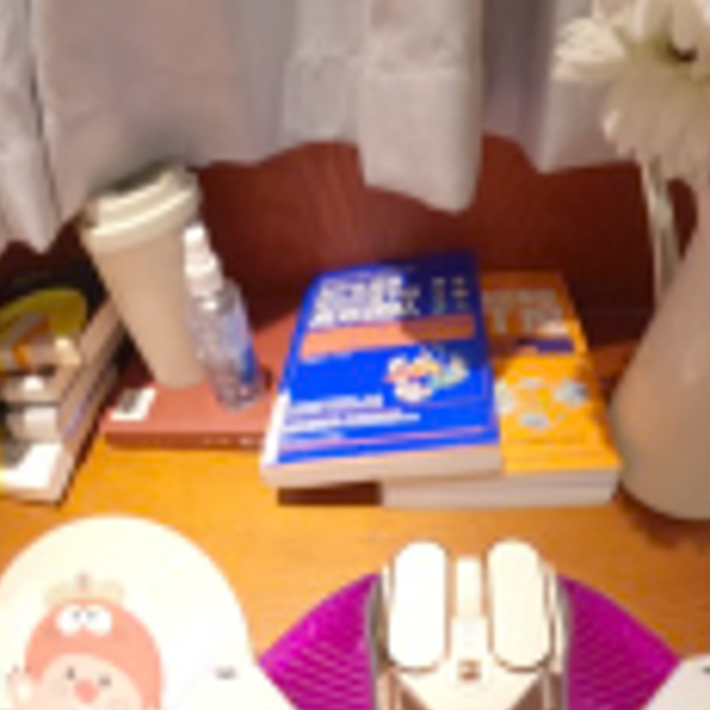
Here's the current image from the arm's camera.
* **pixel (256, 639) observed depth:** 28.1cm
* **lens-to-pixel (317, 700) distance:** 8.7cm
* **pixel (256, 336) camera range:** 45.1cm
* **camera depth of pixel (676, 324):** 26.0cm
